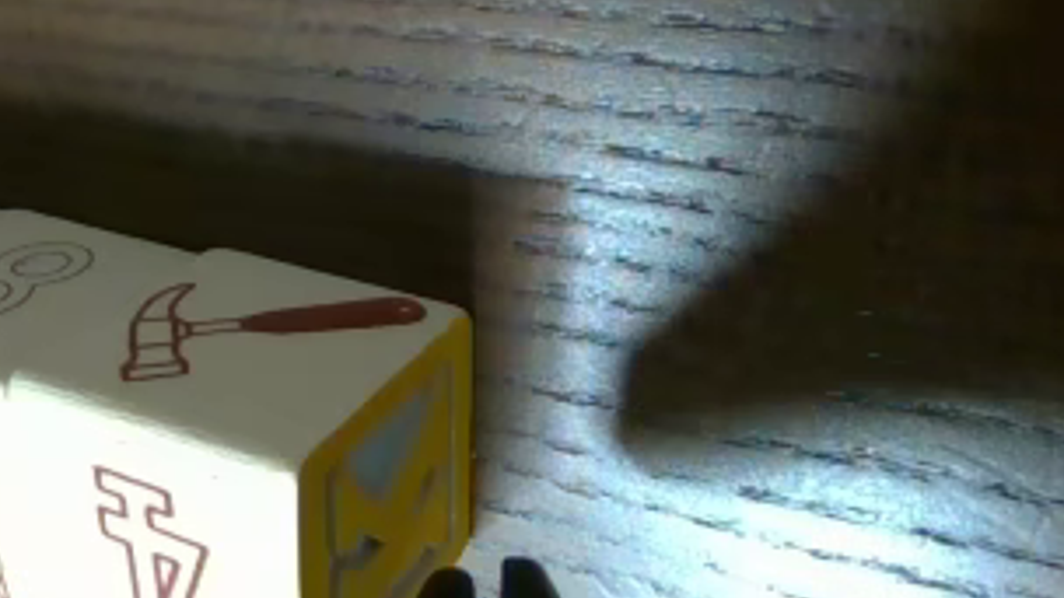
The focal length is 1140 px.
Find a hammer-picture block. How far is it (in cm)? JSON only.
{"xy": [120, 428], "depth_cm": 9.2}
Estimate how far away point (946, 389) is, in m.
0.091
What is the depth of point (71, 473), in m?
0.096
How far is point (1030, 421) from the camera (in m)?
0.089
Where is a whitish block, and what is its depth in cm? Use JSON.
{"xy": [239, 410], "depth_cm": 9.2}
